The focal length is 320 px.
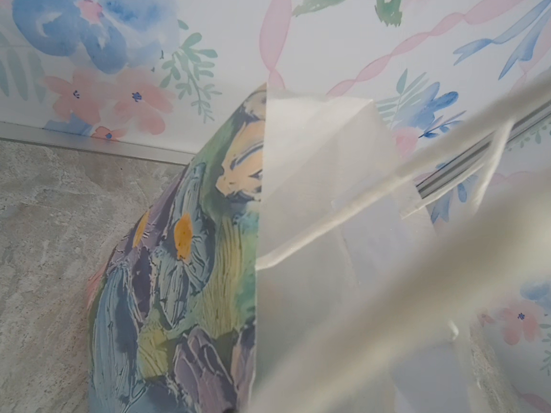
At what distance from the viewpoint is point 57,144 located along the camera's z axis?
0.368 m

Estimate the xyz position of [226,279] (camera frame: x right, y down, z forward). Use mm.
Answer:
(-17, 24, 107)

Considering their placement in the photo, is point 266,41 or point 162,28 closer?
point 162,28

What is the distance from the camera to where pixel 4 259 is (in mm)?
275

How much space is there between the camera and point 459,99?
25.48 inches

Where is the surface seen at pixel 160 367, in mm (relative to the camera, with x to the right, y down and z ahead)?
(-50, 66, 131)

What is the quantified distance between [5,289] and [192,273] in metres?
0.258

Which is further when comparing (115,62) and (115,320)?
(115,62)

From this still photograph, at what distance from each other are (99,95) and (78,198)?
12.0cm

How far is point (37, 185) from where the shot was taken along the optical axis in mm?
329

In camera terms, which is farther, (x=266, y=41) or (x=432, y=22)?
(x=432, y=22)

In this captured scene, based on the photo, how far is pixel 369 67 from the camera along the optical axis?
0.504m

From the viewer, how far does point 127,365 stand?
0.158 m

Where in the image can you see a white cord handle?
[464, 255]

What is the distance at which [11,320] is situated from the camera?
25.5 centimetres

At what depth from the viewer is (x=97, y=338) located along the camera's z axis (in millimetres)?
206

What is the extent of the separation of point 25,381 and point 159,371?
0.204 m

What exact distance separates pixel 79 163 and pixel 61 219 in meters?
0.076
